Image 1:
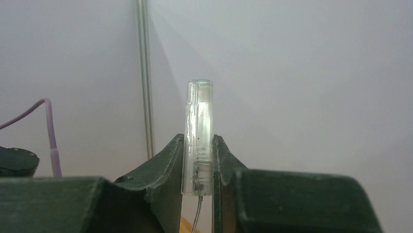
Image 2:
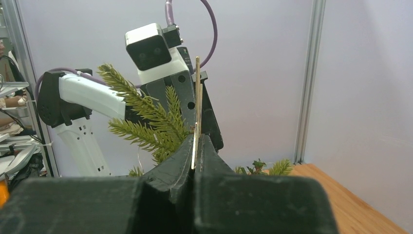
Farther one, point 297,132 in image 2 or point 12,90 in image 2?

Point 297,132 in image 2.

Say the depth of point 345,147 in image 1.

41 centimeters.

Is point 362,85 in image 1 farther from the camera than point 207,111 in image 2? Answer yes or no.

Yes.

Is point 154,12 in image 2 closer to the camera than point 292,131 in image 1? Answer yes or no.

No.

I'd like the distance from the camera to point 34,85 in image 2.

67 centimeters.

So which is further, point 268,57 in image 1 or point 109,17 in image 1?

Point 109,17 in image 1.

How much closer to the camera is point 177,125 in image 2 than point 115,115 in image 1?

67 centimeters.

